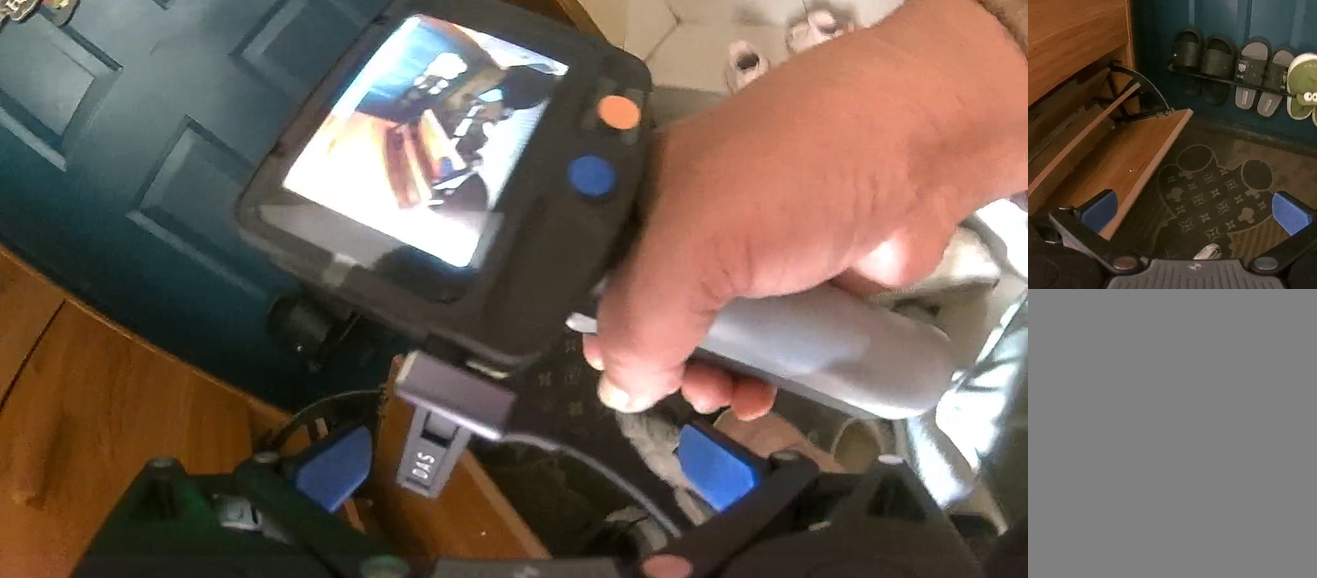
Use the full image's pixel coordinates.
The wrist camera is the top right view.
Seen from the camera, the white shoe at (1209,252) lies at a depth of 467 millimeters.
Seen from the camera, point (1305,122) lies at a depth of 779 millimeters.
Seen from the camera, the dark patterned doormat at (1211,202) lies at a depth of 667 millimeters.
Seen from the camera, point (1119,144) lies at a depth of 640 millimeters.
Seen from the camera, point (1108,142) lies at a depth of 688 millimeters.
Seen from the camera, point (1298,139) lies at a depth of 824 millimeters.
